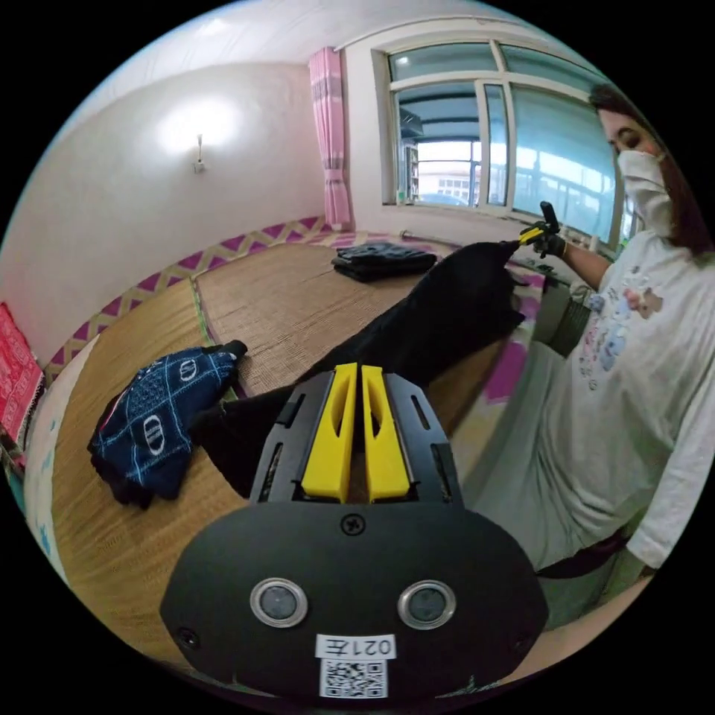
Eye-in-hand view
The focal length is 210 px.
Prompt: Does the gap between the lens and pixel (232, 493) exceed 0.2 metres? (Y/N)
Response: Y.

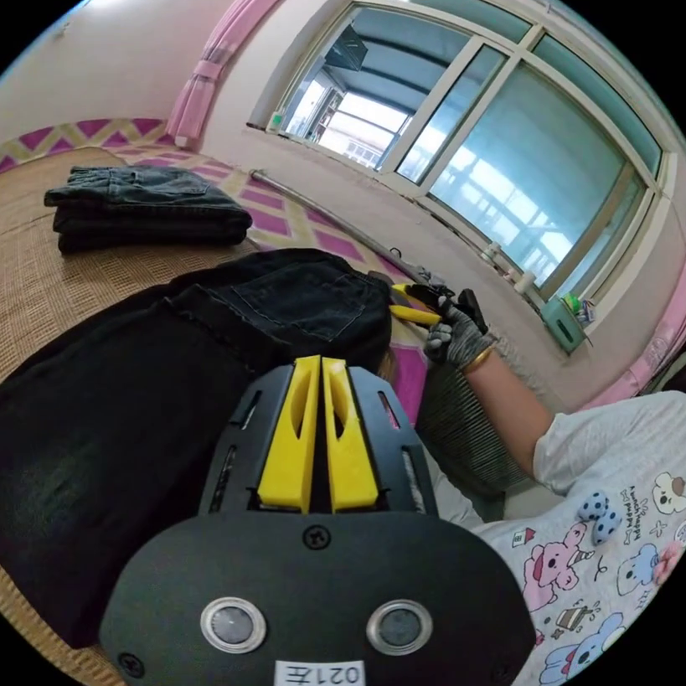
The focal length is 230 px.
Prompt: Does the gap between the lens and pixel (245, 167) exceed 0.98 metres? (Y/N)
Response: Y.

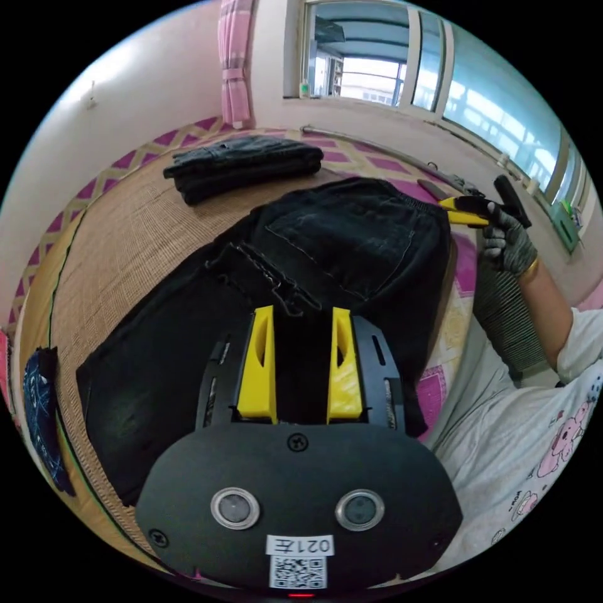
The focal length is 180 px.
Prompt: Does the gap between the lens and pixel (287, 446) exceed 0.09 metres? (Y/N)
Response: N.

